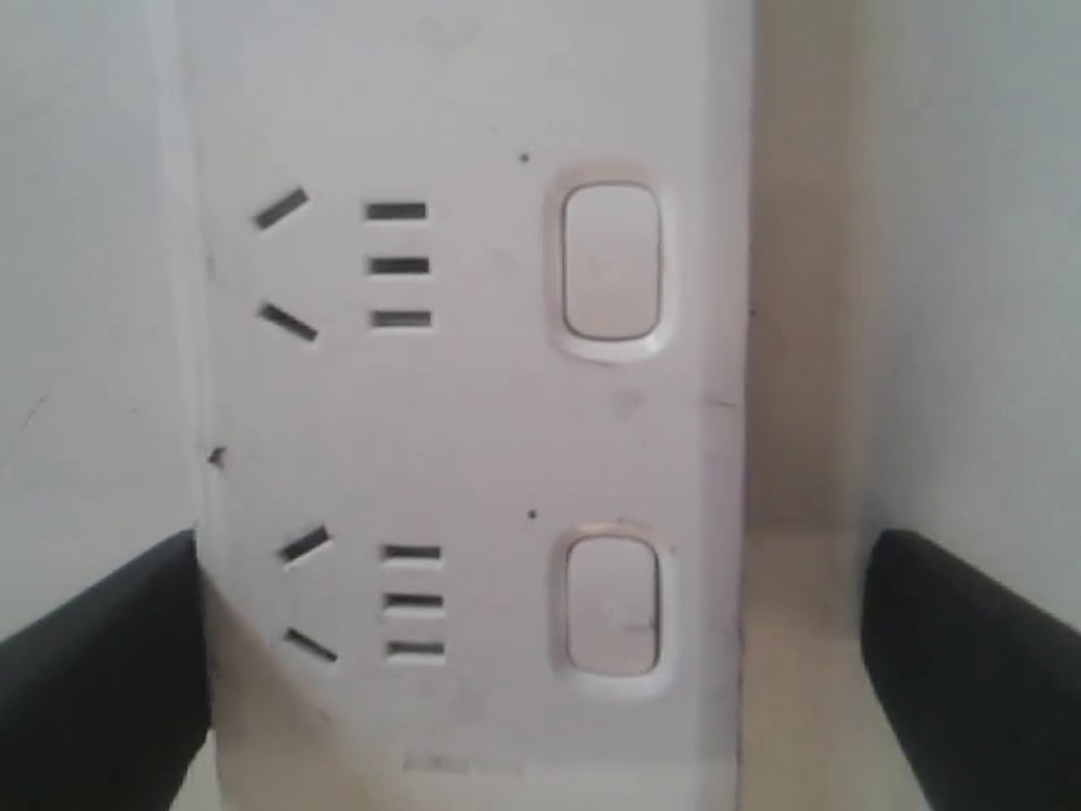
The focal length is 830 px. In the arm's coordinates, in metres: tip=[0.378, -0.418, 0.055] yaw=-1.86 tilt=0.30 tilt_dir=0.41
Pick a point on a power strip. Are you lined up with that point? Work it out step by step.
Power strip: pixel (456, 424)
Spot straight below the gripper: (549, 589)
Error right in the picture ≈ -0.006 m
Error up in the picture ≈ 0.028 m
Picture right, in the arm's axes = (cos(yaw), sin(yaw)) = (cos(-1.86), sin(-1.86)) = (-0.285, -0.958)
Picture up, in the arm's axes = (-sin(yaw), cos(yaw)) = (0.958, -0.285)
Move = error right · picture right + error up · picture up = -0.006 · (-0.285, -0.958) + 0.028 · (0.958, -0.285) = (0.029, -0.002) m
Target = tip + move = (0.378, -0.418) + (0.029, -0.002) = (0.407, -0.420) m
Distance to move = √(0.029² + (-0.002)²) = 0.029 m
Lined up (within 0.02 m)? 0.029 ≥ 0.02, so no
